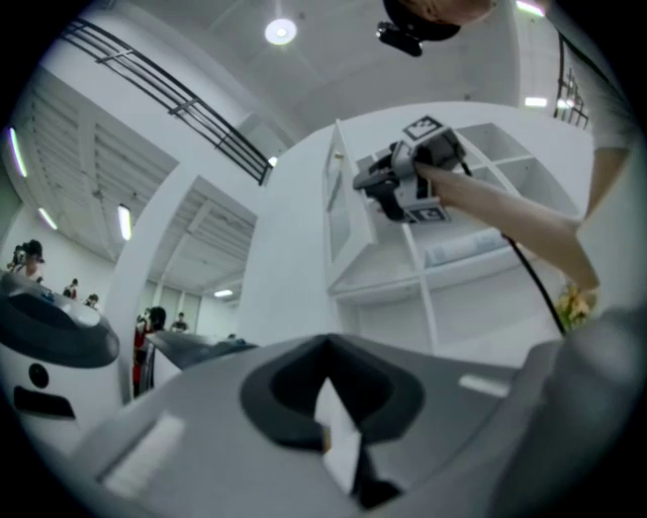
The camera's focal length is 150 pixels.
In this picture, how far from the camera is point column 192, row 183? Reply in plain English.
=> I'd estimate 104cm.
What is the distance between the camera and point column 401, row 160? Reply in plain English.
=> Somewhere near 18cm.
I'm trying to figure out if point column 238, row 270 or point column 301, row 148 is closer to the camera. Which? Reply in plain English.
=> The closer one is point column 301, row 148.
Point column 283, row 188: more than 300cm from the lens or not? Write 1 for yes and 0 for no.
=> 0
